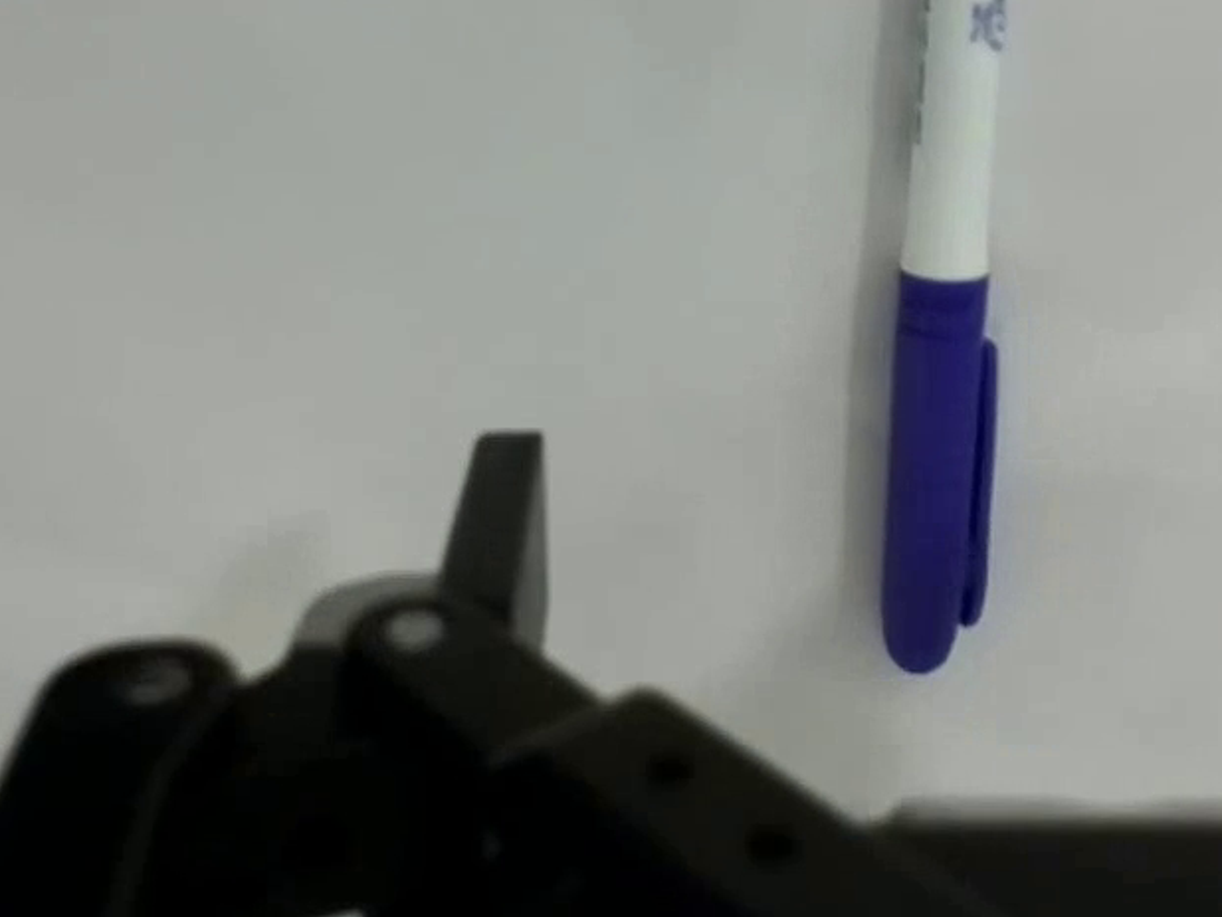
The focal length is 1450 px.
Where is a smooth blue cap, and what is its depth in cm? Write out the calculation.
Position in the image: (929, 553)
Edges: (886, 472), (991, 478)
Apparent size = sqrt((991 - 886)^2 + (478 - 472)^2) = 105 px
Real size: about 1.7 cm
Depth = focal length * real size / apparent size = 1450 * 1.7 / 105 = 23.5 cm
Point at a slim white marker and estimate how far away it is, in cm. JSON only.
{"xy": [965, 38], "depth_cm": 19.6}
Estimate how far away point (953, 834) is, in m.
0.095
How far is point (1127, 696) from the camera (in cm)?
23.9
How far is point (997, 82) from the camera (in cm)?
19.9
